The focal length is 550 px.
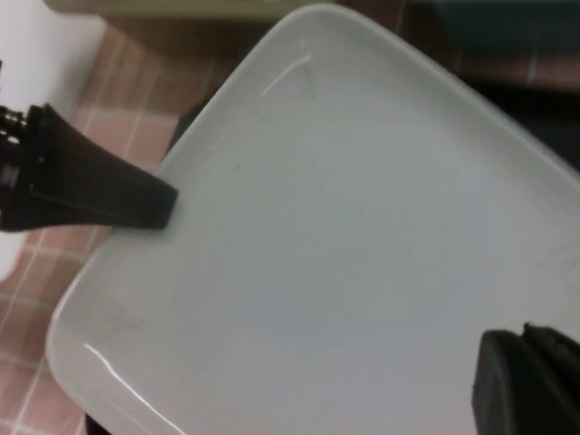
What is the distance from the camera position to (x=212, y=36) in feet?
1.309

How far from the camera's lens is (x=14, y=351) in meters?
0.413

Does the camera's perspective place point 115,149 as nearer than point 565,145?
No

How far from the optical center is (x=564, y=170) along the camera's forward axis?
32.1cm

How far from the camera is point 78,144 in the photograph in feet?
0.833

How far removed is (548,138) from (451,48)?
0.098 metres

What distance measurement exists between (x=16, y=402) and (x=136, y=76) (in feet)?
0.885

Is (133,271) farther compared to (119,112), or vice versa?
(119,112)

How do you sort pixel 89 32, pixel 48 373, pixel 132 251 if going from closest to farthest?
pixel 132 251
pixel 48 373
pixel 89 32

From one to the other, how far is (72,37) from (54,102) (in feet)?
0.186

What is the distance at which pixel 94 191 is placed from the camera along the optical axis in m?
0.258

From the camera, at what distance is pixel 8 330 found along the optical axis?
42.1cm

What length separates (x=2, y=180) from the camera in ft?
0.768

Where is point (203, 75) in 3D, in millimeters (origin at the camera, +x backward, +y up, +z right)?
(-453, 116, -70)

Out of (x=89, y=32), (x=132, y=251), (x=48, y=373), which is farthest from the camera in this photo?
(x=89, y=32)

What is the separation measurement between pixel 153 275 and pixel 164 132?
177 mm

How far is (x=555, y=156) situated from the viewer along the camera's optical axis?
327 millimetres

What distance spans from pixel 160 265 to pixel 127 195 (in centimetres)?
4.7

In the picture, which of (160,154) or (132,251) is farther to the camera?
(160,154)

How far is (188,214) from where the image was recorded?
29.8 cm

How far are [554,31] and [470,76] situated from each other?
6.0 centimetres

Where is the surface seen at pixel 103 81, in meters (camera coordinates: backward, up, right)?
(-0.485, 0.117, -0.160)

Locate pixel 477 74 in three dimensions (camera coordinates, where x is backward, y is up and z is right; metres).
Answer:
(-0.374, 0.098, 0.129)
